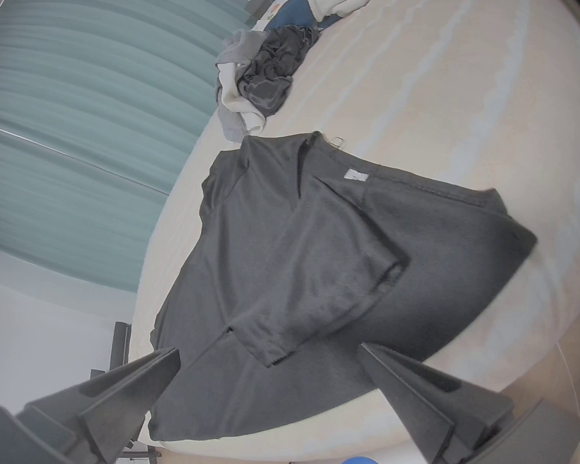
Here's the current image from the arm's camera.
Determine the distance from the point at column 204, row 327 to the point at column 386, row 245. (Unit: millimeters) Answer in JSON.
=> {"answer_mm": 244}
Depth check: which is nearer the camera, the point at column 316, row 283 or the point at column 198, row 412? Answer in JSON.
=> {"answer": "point at column 316, row 283"}
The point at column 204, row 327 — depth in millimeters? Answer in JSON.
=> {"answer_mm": 231}
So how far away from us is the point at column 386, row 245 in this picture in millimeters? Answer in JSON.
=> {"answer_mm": 107}
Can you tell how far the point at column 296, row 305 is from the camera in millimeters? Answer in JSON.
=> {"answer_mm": 131}
